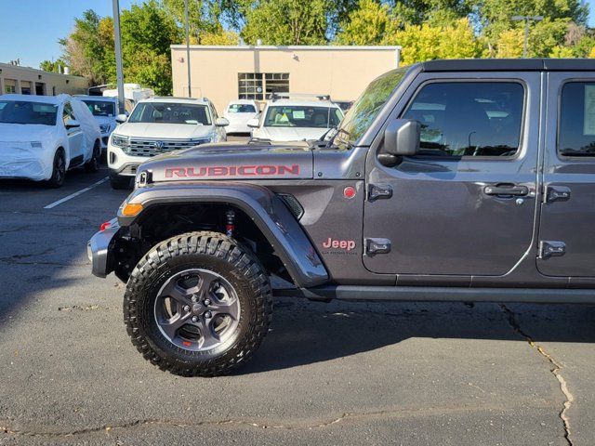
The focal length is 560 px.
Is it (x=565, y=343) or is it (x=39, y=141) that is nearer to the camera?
(x=565, y=343)

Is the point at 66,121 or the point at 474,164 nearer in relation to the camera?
the point at 474,164

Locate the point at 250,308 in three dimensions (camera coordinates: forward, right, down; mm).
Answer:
(3396, -285, 522)

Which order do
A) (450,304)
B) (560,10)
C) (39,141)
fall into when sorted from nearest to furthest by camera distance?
1. (450,304)
2. (39,141)
3. (560,10)

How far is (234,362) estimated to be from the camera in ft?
11.4

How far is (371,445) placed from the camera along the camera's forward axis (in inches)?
113

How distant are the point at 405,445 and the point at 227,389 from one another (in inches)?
44.0

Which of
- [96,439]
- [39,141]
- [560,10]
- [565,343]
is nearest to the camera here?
[96,439]

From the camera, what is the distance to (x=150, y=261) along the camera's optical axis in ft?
11.1

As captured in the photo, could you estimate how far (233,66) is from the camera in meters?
31.1

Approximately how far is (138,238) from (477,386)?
2.43 m

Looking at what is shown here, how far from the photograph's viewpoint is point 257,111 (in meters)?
25.6

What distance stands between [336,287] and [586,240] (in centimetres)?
153

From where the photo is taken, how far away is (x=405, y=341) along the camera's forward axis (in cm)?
419

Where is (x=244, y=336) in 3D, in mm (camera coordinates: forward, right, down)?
(3428, -327, 697)

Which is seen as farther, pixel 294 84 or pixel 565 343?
pixel 294 84

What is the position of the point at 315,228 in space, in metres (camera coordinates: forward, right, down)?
(3.45, 0.11, 0.03)

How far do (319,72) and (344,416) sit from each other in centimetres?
2938

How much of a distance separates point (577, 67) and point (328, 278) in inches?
78.3

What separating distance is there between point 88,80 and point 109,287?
63.7m

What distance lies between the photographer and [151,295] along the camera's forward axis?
3422 millimetres

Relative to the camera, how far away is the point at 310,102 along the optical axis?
10.9 meters

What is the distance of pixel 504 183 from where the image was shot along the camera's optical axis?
3.37 m
